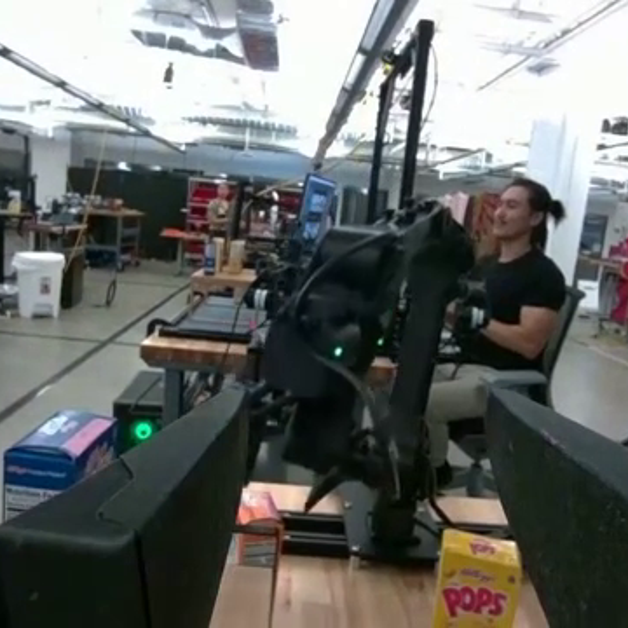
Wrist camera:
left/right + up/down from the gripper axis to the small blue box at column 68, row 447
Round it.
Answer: Shift 6 in to the left and 5 in down.
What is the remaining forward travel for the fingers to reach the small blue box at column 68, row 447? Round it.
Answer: 8 in more.
